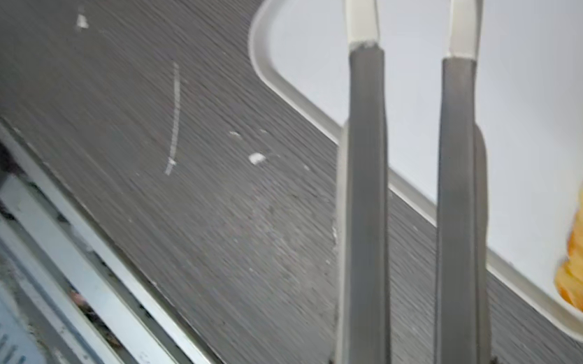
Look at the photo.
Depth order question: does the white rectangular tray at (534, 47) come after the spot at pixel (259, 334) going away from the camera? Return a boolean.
False
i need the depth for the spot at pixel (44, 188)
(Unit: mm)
433
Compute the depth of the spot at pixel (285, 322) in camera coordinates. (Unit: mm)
339
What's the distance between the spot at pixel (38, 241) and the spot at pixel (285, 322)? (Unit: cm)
21.3
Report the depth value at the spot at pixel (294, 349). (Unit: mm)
336
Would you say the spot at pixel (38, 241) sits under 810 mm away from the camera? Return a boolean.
True
